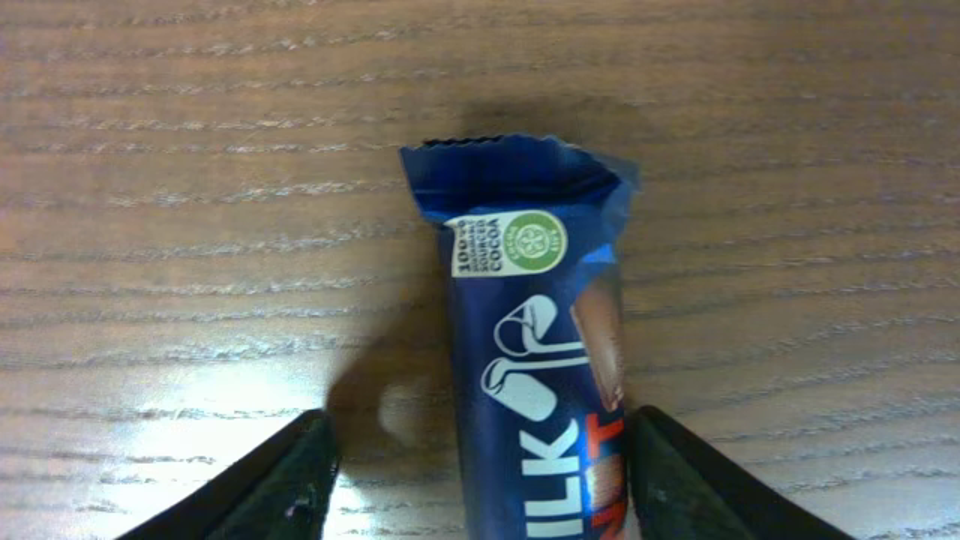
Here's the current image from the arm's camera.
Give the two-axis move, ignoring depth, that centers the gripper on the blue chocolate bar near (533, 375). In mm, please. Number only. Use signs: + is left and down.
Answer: [-9, -24]
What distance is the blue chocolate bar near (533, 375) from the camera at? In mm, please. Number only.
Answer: 76
